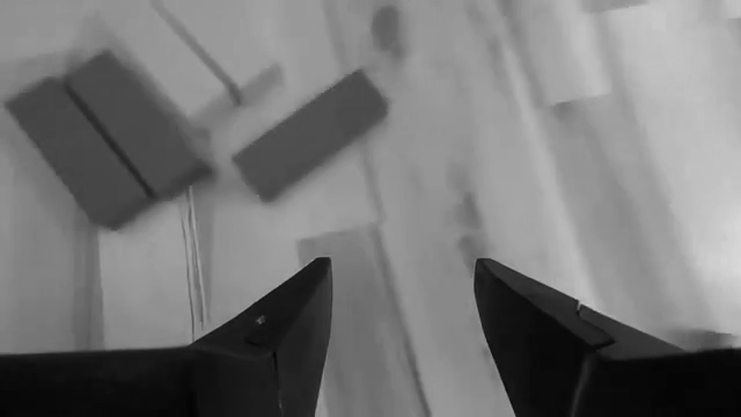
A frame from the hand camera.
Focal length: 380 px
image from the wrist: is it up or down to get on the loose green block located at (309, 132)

up

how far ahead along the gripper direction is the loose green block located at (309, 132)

3.0in

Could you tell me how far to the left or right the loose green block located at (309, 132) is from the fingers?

1.7in left

